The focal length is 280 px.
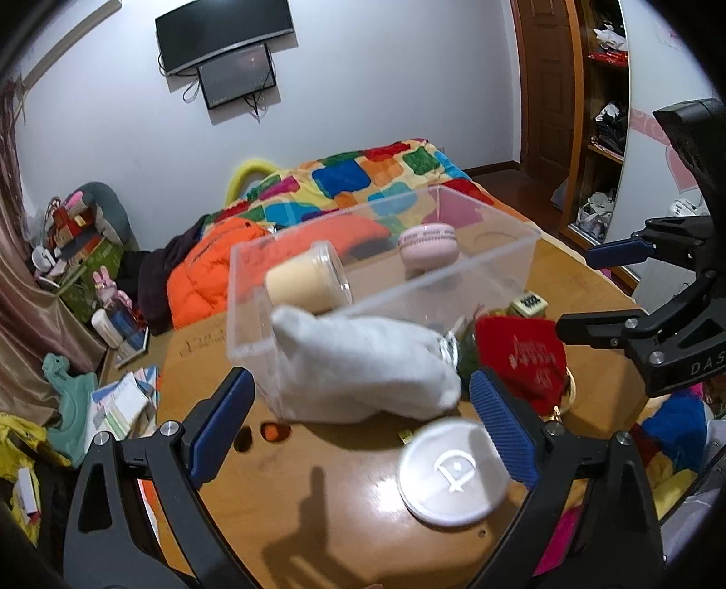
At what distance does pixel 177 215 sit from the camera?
141.6 centimetres

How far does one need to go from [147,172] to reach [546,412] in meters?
1.905

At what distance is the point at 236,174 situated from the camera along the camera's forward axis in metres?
1.439

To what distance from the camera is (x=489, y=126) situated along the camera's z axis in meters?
1.817

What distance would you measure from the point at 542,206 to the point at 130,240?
2.783 m

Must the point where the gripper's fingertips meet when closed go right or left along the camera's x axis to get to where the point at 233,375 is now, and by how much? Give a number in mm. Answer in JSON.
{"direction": "left", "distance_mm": 51}

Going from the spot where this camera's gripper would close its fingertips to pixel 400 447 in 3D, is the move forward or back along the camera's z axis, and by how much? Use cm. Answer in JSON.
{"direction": "forward", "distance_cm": 3.2}

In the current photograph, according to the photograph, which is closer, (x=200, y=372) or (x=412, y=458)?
(x=412, y=458)

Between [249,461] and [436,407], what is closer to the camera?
[436,407]

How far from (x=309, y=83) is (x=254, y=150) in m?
0.518

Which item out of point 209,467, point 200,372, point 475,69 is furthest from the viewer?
point 475,69

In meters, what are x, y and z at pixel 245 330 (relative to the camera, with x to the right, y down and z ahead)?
(-0.086, 0.027, 0.189)

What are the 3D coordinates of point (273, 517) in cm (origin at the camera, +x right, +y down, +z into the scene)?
(-5.8, 14.7, 13.1)

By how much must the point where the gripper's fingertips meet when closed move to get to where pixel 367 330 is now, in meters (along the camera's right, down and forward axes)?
(0.002, -0.016, 0.008)

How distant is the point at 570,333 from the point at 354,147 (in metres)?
1.787

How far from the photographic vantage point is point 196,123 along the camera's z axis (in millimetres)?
1150

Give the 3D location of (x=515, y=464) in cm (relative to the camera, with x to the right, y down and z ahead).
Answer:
(4.6, 5.2, 6.3)

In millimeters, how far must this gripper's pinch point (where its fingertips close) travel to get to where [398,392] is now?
24

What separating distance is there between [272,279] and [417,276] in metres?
0.154

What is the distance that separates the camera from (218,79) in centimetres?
98.7

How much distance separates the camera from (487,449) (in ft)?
0.409

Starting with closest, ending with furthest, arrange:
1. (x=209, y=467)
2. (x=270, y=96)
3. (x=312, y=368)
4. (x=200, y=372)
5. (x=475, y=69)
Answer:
(x=209, y=467), (x=312, y=368), (x=200, y=372), (x=270, y=96), (x=475, y=69)

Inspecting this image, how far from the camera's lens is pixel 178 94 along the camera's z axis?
98.9cm

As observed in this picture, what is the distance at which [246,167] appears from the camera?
1.426m

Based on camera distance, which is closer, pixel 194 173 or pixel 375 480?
pixel 375 480

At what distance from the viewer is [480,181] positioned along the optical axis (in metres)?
1.972

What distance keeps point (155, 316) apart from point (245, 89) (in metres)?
1.218
